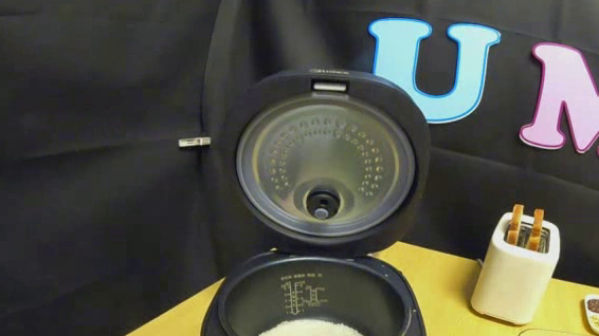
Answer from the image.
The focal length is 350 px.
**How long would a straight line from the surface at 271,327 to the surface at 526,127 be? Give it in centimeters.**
71.1 centimeters

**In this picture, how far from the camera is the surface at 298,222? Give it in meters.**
0.425 meters

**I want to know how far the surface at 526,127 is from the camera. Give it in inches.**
25.7 inches

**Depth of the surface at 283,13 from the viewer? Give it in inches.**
36.4 inches

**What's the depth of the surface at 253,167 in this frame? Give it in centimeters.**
39.8 centimeters

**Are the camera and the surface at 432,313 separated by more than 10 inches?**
yes

